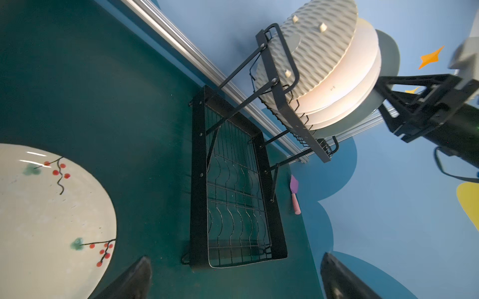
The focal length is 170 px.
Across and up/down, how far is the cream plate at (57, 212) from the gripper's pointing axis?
21.5 cm to the left / 5.0 cm down.
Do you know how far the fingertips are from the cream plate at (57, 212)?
24.2 cm.
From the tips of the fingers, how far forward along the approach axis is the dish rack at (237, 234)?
24.6 cm.
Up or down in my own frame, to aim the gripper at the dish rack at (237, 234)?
Down.
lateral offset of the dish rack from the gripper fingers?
0.7 cm to the right.
